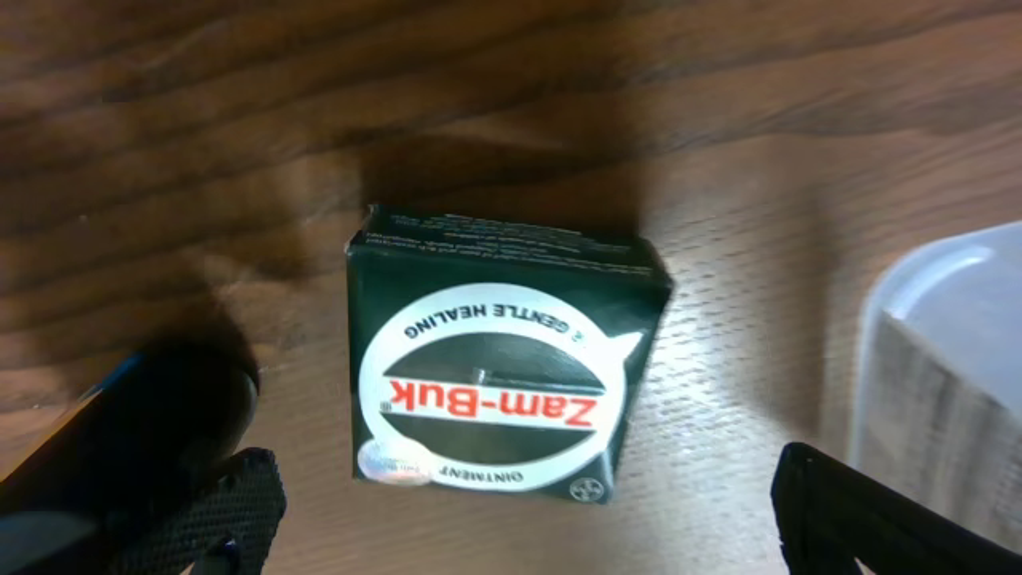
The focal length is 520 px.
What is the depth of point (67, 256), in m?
0.12
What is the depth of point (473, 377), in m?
0.11
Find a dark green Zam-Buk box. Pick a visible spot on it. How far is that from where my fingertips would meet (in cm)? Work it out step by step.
Where the fingertips would meet: pixel (511, 472), depth ≈ 9.5 cm
Dark green Zam-Buk box: pixel (505, 312), depth ≈ 9.9 cm
Forward = object depth − fingertip depth = 9.9 − 9.5 = 0.4 cm
Right of the fingertips ≈ -0.1 cm
Down from the fingertips ≈ -2.9 cm
Straight-line distance = √(forward² + right² + down²) = √(0.4² + (-0.1)² + (-2.9)²) = 2.9 cm
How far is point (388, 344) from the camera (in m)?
0.10
